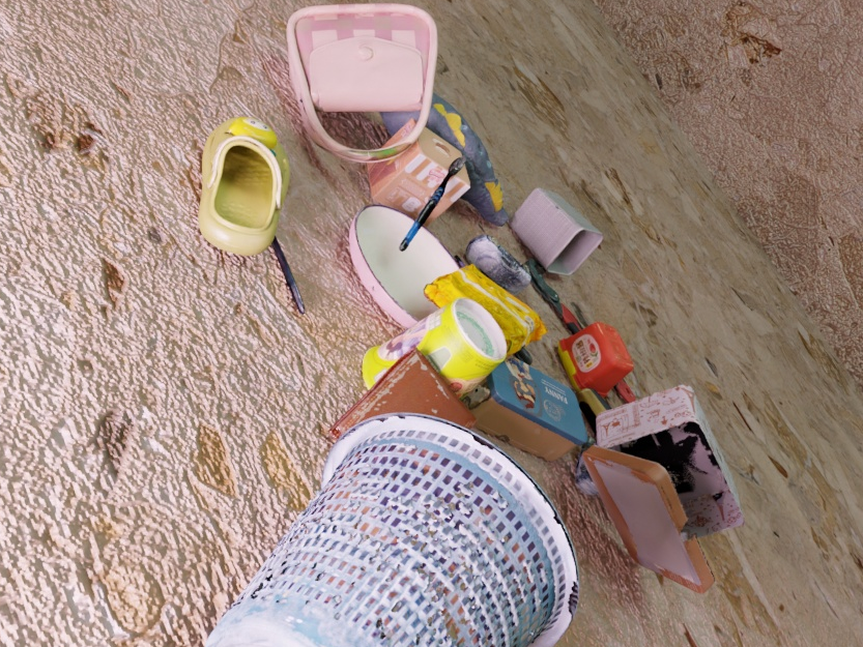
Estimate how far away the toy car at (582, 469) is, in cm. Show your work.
Opposite edges: (584, 444), (592, 496)
Physical span ≈ 6.7 cm
Span in pixels = √((592 - 584)² + (496 - 444)²) = 53 px
Focal length ≈ 950 px
Depth = focal length · physical span / span in pixels = 950 · 6.7 / 53 = 120.1 cm
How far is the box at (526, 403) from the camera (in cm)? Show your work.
Opposite edges: (481, 386), (587, 443)
Physical span ≈ 14.4 cm
Span in pixels = √((587 - 481)² + (443 - 386)²) = 120 px
Depth = focal length · physical span / span in pixels = 950 · 14.4 / 120 = 114.0 cm
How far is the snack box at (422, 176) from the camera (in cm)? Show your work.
Opposite edges: (386, 141), (460, 198)
Physical span ≈ 12.3 cm
Span in pixels = √((460 - 386)² + (198 - 141)²) = 93 px
Depth = focal length · physical span / span in pixels = 950 · 12.3 / 93 = 125.6 cm
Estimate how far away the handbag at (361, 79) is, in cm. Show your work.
Opposite edges: (361, 3), (361, 163)
Physical span ≈ 20.3 cm
Span in pixels = 163 - 3 = 160 px
Depth = focal length · physical span / span in pixels = 950 · 20.3 / 160 = 120.5 cm
